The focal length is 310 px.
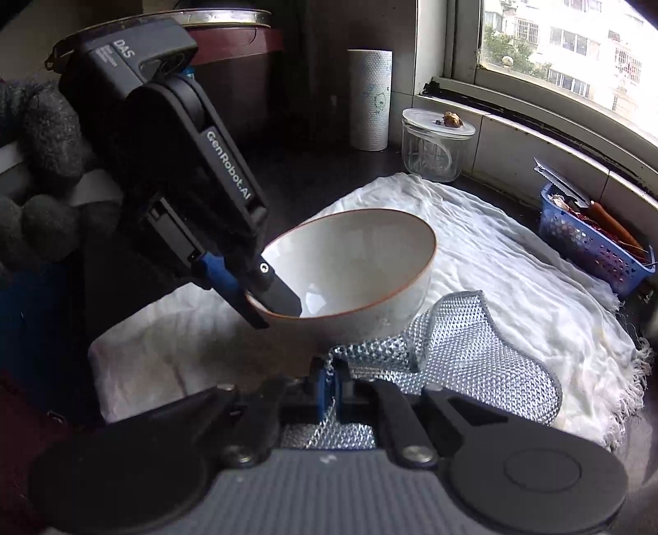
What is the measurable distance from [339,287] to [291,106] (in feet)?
1.51

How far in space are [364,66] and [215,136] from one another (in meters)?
0.41

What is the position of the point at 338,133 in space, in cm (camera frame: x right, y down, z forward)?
(1.7, -29.3, 52.0)

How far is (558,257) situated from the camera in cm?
25.7

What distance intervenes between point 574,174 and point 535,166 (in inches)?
2.35

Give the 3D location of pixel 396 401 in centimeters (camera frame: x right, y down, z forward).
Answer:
(1.8, 3.1, 8.0)

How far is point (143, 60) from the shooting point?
0.09 meters

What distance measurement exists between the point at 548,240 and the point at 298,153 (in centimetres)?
39.0

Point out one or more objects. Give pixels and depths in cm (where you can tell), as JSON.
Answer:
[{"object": "silver mesh scouring cloth", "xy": [473, 362]}, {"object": "dark countertop", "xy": [304, 185], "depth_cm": 38.1}, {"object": "white towel", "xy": [514, 263], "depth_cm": 26.5}]

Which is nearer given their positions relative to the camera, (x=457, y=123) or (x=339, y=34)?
(x=457, y=123)

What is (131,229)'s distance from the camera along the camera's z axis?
13.6 centimetres

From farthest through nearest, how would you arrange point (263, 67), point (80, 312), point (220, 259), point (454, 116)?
point (263, 67) → point (454, 116) → point (80, 312) → point (220, 259)

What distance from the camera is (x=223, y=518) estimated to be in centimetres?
3.7

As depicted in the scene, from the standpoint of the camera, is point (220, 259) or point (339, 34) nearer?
point (220, 259)

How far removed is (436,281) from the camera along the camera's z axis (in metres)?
0.25

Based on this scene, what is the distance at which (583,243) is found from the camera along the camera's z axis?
242mm

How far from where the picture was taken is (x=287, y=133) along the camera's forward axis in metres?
0.54

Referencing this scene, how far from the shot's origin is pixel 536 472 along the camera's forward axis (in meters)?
0.04
